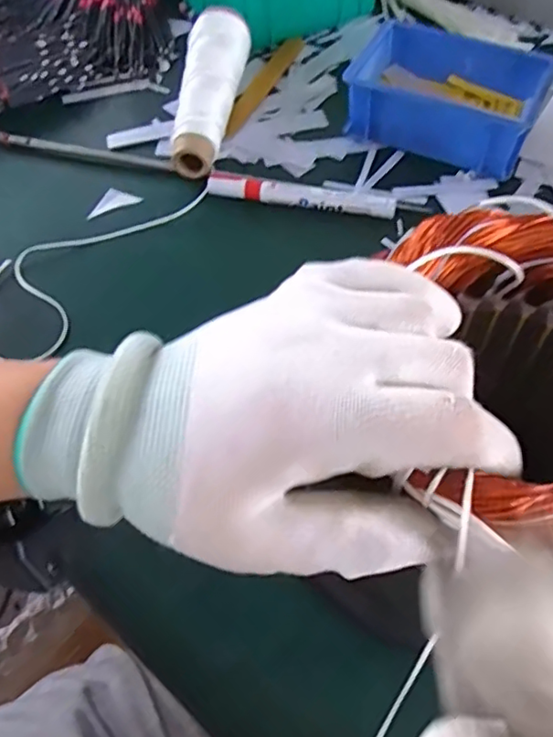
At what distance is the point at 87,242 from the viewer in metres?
0.447

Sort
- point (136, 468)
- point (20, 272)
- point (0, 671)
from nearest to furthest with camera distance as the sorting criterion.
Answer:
1. point (136, 468)
2. point (20, 272)
3. point (0, 671)

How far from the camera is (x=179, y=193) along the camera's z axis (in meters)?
0.466

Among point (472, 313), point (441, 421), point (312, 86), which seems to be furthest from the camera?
point (312, 86)

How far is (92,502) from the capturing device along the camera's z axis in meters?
0.207

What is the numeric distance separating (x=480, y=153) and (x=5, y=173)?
383mm

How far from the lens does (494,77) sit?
0.482m

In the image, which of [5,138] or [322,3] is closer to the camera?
[5,138]

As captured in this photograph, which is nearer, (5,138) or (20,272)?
(20,272)

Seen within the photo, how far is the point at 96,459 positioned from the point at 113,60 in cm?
49.0

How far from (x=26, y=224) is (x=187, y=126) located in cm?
14.4

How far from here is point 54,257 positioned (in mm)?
443

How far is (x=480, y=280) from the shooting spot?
247mm

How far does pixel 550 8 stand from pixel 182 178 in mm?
407

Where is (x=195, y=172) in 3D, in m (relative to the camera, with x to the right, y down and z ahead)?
(-0.064, -0.154, 0.464)

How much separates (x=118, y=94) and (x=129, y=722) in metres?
0.523

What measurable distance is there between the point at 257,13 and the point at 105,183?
0.717 feet

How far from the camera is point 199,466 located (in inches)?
6.97

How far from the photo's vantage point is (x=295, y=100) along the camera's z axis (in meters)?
0.528

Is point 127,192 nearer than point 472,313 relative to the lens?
No

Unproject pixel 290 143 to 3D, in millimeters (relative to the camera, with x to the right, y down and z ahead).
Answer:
(12, -191, 500)

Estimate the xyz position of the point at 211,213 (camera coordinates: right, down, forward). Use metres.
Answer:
(-0.051, -0.121, 0.461)

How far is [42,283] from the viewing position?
0.446 meters
